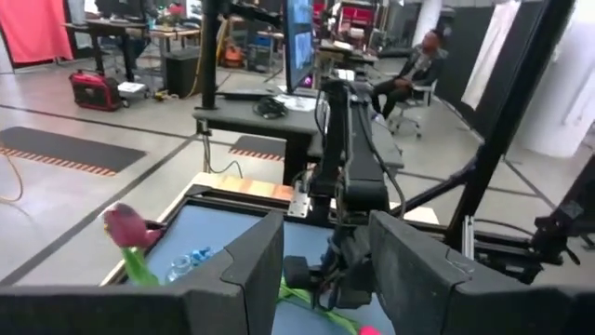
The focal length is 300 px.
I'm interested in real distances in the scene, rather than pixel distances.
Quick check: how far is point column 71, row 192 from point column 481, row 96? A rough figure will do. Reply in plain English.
Looks like 16 feet.
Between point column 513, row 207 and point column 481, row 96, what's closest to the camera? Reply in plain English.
Going with point column 513, row 207.
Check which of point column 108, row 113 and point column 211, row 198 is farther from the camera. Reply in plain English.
Point column 108, row 113.
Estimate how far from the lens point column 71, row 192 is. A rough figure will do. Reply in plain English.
It's 7 feet away.
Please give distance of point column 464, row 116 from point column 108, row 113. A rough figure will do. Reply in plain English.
Looks like 16 feet.
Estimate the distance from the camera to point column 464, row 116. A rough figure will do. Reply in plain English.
It's about 15 feet away.
